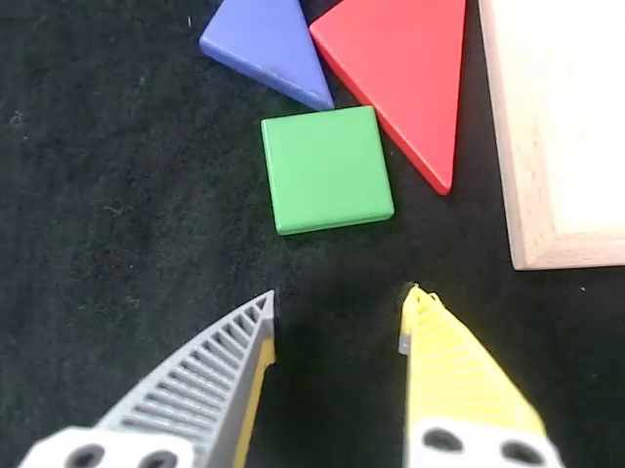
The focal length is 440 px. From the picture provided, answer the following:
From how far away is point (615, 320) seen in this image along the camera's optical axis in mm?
136

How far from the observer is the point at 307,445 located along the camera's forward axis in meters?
0.13

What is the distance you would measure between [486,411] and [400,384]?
0.05 metres

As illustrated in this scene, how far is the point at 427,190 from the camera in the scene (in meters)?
0.14

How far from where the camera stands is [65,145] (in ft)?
0.48

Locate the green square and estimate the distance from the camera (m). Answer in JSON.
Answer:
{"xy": [327, 169], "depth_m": 0.133}

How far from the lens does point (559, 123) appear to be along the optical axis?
13.8 cm

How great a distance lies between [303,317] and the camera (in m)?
0.14

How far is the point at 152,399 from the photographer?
0.283 feet

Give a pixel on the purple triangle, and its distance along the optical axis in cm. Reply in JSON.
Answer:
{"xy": [262, 44], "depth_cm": 13.9}

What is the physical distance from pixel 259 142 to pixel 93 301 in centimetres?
7.2

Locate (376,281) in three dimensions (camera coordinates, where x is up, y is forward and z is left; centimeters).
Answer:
(-1.6, 13.8, -2.3)

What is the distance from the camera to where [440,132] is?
0.445 feet

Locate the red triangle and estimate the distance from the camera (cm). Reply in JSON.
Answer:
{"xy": [405, 73], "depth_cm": 13.8}

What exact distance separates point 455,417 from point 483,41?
0.395ft

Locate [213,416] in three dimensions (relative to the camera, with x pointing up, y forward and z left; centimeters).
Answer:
(-3.5, 8.2, 1.6)

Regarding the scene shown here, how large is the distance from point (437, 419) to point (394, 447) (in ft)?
0.21
